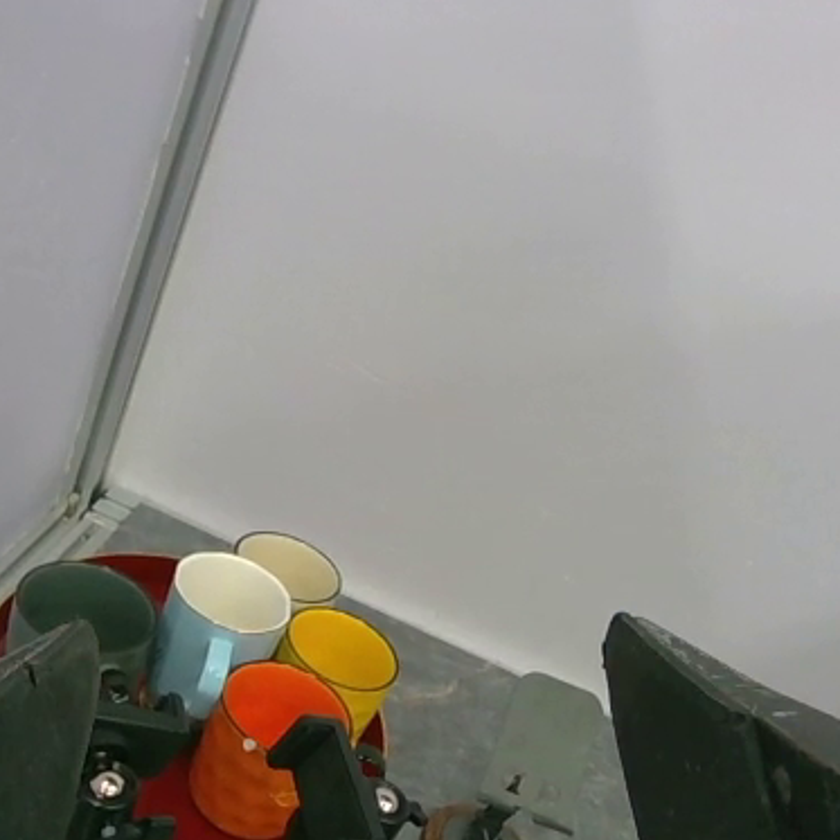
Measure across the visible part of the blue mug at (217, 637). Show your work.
True span: about 7.7 cm
Endpoints: (160, 618), (271, 655)
Span in pixels = sqrt((271 - 160)^2 + (655 - 618)^2) = 117 px
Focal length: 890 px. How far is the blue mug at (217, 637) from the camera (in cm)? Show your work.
Depth = focal length * true span / span in pixels = 890 * 7.7 / 117 = 58.6 cm
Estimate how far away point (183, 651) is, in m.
0.575
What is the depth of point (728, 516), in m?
0.808
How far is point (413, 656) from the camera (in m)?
0.826
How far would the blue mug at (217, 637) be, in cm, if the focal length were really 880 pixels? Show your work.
Depth = focal length * true span / span in pixels = 880 * 7.7 / 117 = 57.9 cm
